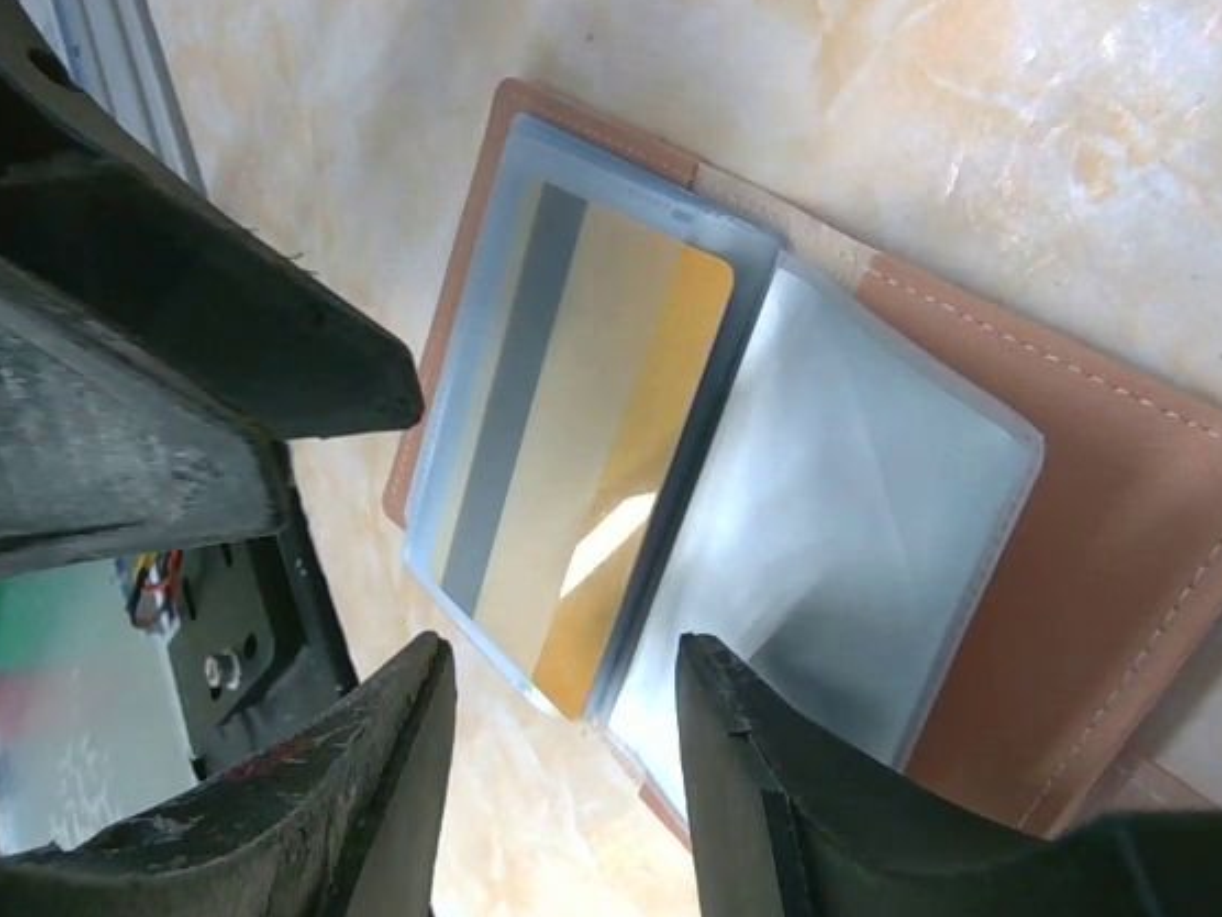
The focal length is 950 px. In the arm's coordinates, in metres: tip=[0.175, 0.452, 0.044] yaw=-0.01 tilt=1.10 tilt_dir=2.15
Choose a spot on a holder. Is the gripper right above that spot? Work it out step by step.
Holder: at (1111, 515)
Spot straight below the gripper: (654, 639)
Error right in the image ≈ 0.069 m
Error up in the image ≈ 0.023 m
Image right, in the arm's axes = (cos(yaw), sin(yaw)) = (cos(-0.01), sin(-0.01)) = (1.000, -0.010)
Image up, in the arm's axes = (-sin(yaw), cos(yaw)) = (0.010, 1.000)
Move = error right × image right + error up × image up = 0.069 × (1.000, -0.010) + 0.023 × (0.010, 1.000) = (0.069, 0.022) m
Target = tip + move = (0.175, 0.452) + (0.069, 0.022) = (0.244, 0.474) m
Distance to move = √(0.069² + 0.022²) = 0.072 m
Lined up (within 0.02 m)? 0.072 ≥ 0.02, so no
